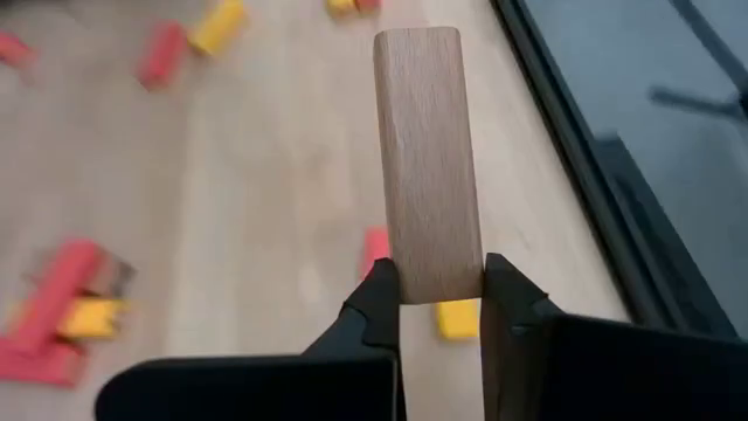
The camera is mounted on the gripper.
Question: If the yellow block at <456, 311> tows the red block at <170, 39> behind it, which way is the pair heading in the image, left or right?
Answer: right

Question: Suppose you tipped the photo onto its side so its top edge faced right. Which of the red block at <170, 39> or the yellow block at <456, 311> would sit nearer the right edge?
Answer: the red block

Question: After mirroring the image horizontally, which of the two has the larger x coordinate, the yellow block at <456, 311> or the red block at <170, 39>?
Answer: the red block

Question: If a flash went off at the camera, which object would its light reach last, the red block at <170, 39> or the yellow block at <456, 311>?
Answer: the red block

